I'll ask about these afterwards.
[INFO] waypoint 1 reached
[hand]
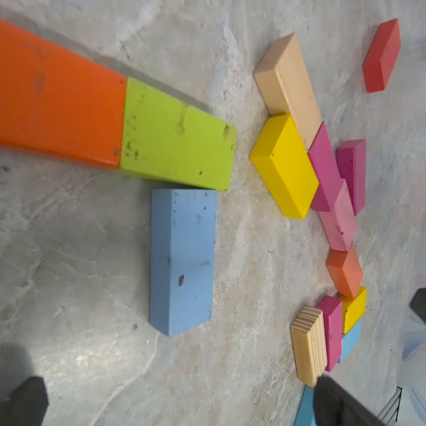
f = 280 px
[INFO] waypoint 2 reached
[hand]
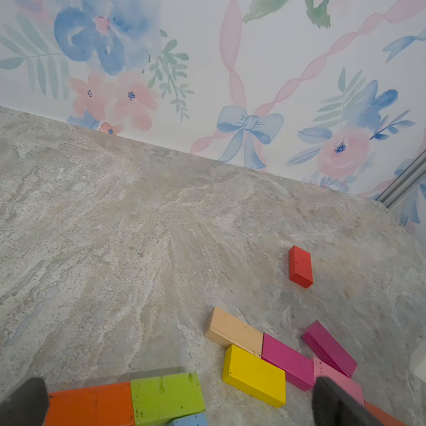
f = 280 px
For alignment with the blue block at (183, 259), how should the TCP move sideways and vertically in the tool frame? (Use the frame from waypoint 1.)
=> right: 0.1 cm, up: 2.3 cm
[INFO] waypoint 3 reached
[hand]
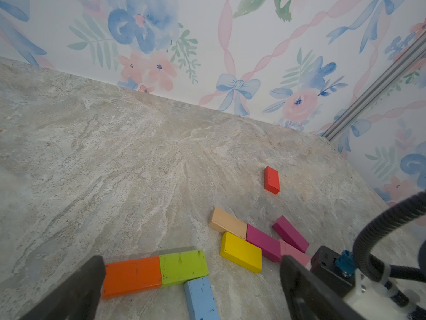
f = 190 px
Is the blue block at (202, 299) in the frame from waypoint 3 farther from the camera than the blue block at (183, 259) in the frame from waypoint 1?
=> yes
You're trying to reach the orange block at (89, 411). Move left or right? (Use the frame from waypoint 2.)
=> left
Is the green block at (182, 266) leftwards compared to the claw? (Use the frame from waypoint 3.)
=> yes
